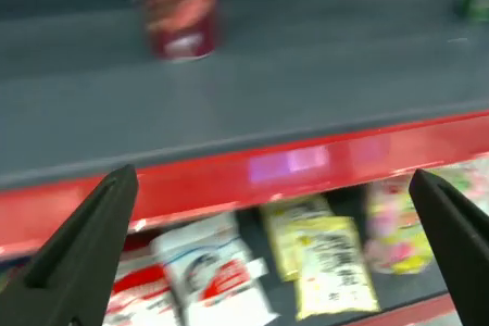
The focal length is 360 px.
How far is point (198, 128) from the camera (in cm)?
25.7
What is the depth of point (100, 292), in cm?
9.4
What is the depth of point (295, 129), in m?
0.254
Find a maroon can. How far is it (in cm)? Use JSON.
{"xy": [180, 17], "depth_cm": 30.3}
